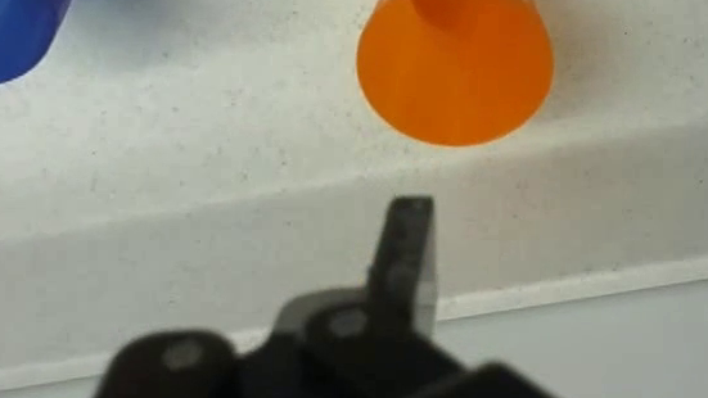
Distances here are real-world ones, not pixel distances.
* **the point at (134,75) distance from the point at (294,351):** 38.8 centimeters.
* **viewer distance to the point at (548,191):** 46.1 centimeters.
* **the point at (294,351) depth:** 11.9 centimeters.
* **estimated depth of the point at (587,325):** 40.6 centimeters.
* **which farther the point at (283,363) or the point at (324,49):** The point at (324,49).
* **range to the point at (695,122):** 46.1 centimeters.
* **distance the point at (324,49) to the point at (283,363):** 35.6 centimeters.
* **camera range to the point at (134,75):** 48.5 centimeters.
